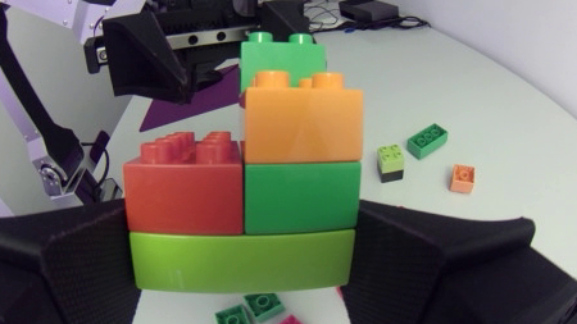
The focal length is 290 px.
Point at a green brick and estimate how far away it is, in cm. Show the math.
Position in the image: (289, 54)
Endpoints: (238, 64), (325, 52)
Size in pixels = √((325 - 238)² + (64 - 52)²) = 88 px
True size ≈ 3.5 cm
Distance = focal length · true size / size in pixels = 290 · 3.5 / 88 = 11.5 cm
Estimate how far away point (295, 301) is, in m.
0.27
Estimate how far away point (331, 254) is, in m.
0.08
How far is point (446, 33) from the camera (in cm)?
69.2
